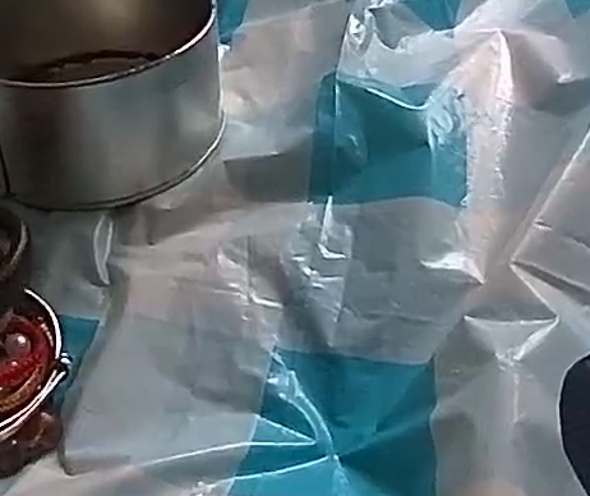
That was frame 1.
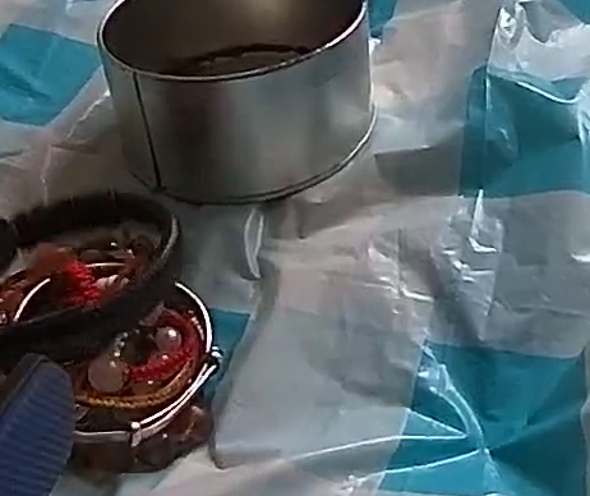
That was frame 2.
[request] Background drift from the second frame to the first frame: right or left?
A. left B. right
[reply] A
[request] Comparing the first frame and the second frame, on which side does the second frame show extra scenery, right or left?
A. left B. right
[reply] A
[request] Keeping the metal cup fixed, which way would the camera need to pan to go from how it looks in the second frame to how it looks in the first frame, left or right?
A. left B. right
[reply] B
